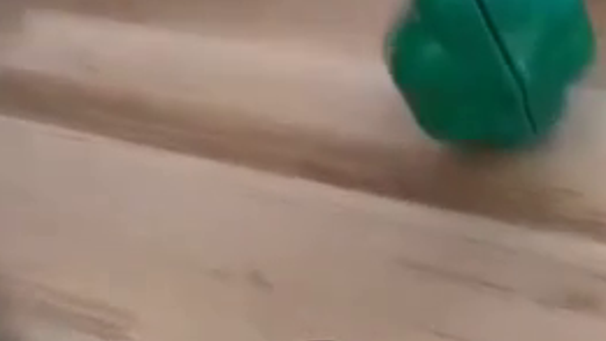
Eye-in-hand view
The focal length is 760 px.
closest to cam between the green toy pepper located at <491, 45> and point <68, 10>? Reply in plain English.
Closer: the green toy pepper located at <491, 45>
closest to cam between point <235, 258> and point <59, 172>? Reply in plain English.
Closer: point <235, 258>
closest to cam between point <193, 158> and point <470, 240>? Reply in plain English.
Closer: point <470, 240>
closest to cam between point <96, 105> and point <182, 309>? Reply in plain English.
Closer: point <182, 309>
